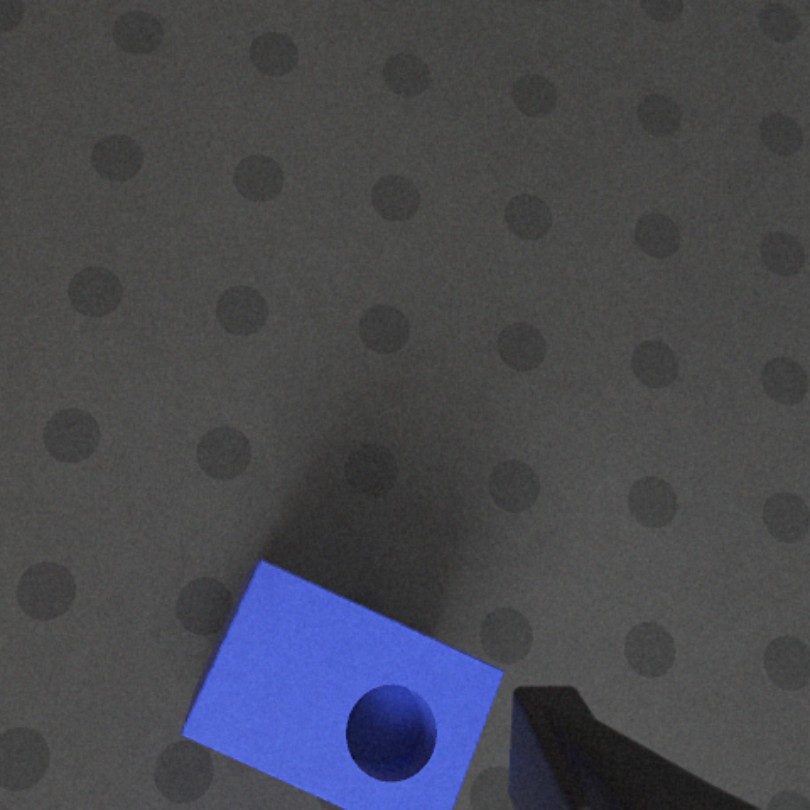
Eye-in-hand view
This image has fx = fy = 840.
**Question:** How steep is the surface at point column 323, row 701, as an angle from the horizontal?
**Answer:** 0 deg

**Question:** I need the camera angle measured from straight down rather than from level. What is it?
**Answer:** 16 deg

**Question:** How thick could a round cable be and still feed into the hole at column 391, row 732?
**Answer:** 2.3 cm

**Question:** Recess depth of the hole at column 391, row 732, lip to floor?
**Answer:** 1.9 cm

